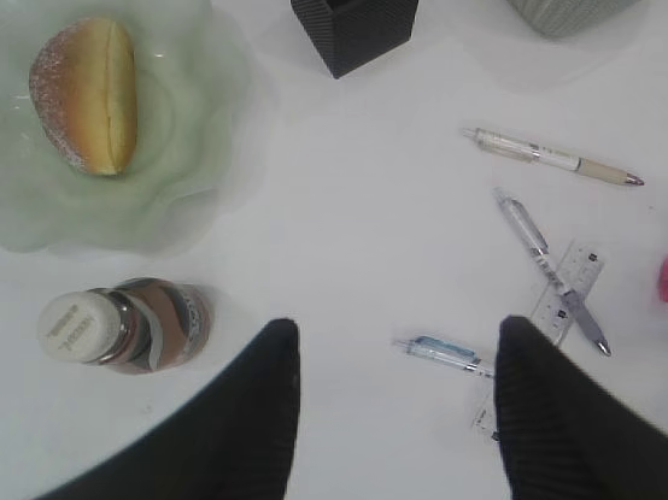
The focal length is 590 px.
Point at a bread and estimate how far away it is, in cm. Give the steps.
Pixel: (81, 74)
Edges: (78, 20), (87, 172)
Apparent span = sqrt((87 - 78)**2 + (172 - 20)**2) = 152 px
True span ~ 10.7 cm
Depth = focal length * true span / apparent span = 590 * 10.7 / 152 = 41.5 cm
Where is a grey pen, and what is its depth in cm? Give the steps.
Pixel: (515, 212)
Edges: (499, 188), (609, 355)
Apparent span = sqrt((609 - 499)**2 + (355 - 188)**2) = 200 px
True span ~ 14.7 cm
Depth = focal length * true span / apparent span = 590 * 14.7 / 200 = 43.4 cm
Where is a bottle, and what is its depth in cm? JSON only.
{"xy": [146, 325], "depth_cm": 31.5}
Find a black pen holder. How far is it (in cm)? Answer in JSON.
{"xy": [352, 24], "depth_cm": 39.5}
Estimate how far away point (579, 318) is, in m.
0.441
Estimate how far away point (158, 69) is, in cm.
45.9
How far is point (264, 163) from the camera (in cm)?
45.6
